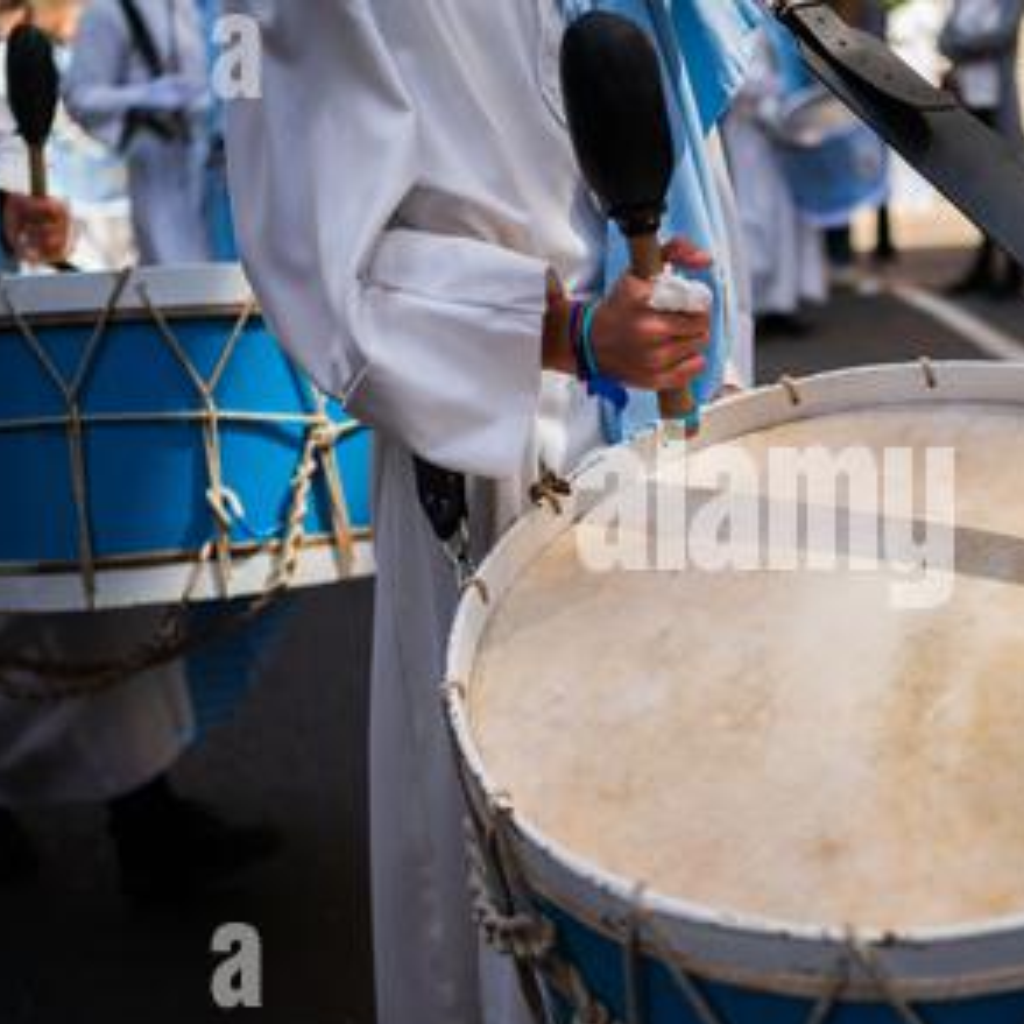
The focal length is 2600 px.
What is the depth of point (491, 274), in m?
1.94
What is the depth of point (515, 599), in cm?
190.0
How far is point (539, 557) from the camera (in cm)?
194.7
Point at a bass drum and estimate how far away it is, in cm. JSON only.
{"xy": [931, 728], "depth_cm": 171.0}
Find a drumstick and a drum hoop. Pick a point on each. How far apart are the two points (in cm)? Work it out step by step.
Drumstick: at (623, 145), depth ~ 175.8 cm
Drum hoop: at (983, 934), depth ~ 150.4 cm
Difference across the image ~ 54.4 cm
Depth difference = 175.8 - 150.4 = 25.4 cm
Distance = sqrt(difference across the image**2 + depth difference**2) = sqrt(54.4**2 + 25.4**2) = 60.0 cm
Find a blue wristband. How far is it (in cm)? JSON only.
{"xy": [592, 365], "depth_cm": 193.4}
